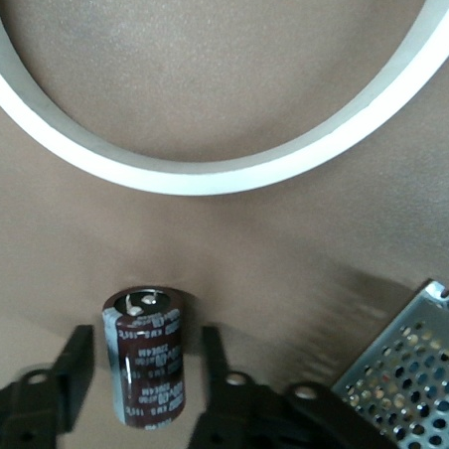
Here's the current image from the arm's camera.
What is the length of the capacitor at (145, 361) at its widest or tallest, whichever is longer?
Approximately 5.2 centimetres.
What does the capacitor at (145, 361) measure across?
Approximately 2.8 centimetres.
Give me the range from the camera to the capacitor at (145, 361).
Approximately 13.8 centimetres.
